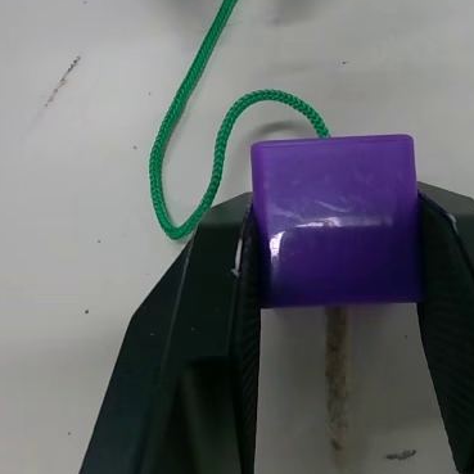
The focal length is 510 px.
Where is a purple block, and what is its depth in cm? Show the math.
Pixel: (333, 199)
Opposite edges: (333, 139), (340, 305)
Size in the image = sqrt((340 - 333)^2 + (305 - 139)^2) = 166 px
Real size: about 2.7 cm
Depth = focal length * real size / size in the image = 510 * 2.7 / 166 = 8.3 cm
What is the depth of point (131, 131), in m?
0.119
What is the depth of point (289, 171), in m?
0.086
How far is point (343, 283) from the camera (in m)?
0.082
